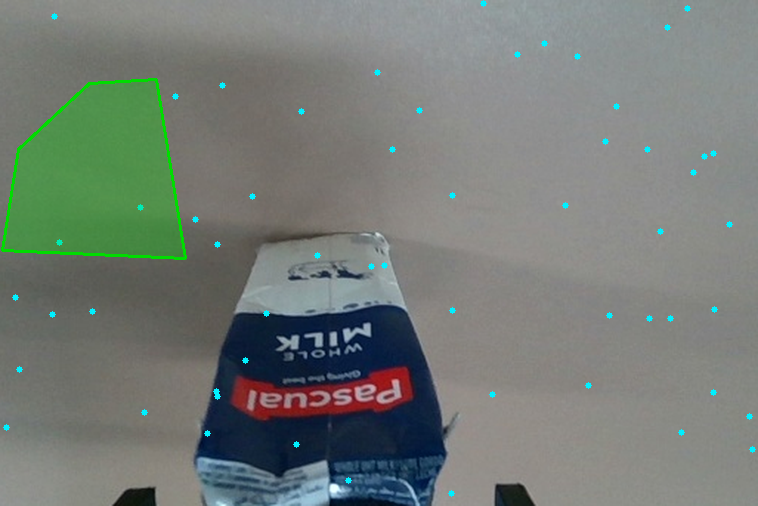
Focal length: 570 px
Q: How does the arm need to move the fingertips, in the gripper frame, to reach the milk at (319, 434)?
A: 0.1cm to the left; 2.0cm up; 0.4cm back
